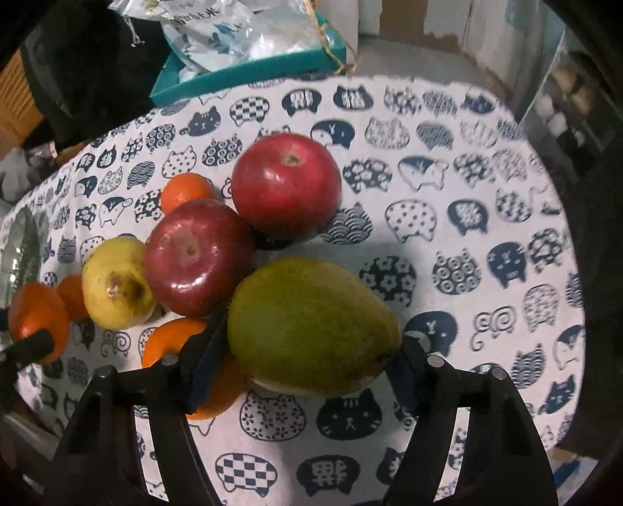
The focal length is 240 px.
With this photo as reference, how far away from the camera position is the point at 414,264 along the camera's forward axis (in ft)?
0.51

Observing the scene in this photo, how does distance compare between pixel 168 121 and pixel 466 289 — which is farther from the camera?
pixel 168 121

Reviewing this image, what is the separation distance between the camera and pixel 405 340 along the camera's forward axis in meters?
0.09

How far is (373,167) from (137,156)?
9.99 inches

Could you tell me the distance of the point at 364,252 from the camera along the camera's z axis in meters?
0.17

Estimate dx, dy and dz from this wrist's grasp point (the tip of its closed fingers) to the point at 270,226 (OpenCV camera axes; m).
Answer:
(-0.019, -0.051, 0.010)

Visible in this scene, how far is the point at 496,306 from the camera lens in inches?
5.09

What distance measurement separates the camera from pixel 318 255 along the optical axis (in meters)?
0.17

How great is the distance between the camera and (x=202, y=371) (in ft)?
0.24

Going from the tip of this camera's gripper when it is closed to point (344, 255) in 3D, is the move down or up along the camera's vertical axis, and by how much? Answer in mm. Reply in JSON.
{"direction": "up", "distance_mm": 34}

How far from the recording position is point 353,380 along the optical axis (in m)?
0.08

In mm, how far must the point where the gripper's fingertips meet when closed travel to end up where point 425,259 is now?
97

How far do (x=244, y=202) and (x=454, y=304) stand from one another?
15.4 centimetres

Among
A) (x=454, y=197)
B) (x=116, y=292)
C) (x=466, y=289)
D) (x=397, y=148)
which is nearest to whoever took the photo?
(x=116, y=292)

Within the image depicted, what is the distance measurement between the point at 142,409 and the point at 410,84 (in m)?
0.40

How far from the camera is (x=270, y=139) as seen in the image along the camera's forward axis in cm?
13.5

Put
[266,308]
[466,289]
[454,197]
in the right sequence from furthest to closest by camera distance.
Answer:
[454,197], [466,289], [266,308]

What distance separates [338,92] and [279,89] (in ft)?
0.20

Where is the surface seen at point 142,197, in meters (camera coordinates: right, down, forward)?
(-0.161, -0.055, 0.202)

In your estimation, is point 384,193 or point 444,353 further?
point 384,193

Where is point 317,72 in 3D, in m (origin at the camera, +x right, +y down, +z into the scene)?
(0.027, -0.298, 0.319)

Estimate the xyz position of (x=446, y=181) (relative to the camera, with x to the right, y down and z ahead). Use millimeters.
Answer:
(124, -60, 172)

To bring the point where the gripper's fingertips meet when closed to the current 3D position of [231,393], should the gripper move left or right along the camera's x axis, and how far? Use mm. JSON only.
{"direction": "left", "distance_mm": 37}

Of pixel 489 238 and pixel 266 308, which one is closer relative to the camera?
pixel 266 308

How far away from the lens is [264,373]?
0.08m

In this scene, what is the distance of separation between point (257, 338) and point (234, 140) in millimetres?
193

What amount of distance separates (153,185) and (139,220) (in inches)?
1.59
